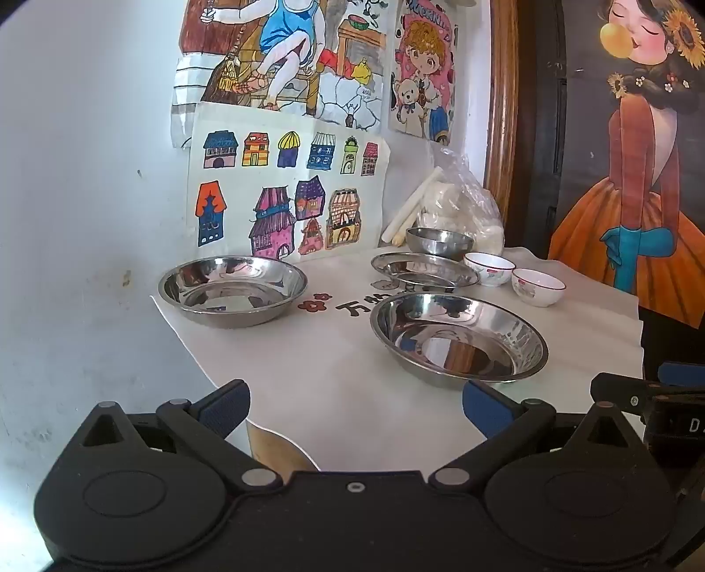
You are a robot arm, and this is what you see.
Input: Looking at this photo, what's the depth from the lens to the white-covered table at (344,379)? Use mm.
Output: 253 millimeters.
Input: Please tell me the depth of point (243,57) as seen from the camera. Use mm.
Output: 321 millimeters.
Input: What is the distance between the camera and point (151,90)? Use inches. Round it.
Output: 10 inches.
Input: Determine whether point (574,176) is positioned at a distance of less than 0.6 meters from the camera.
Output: No.
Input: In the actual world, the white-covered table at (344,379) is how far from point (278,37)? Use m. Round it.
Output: 0.45 meters.
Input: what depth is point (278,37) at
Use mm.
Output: 339 millimeters.
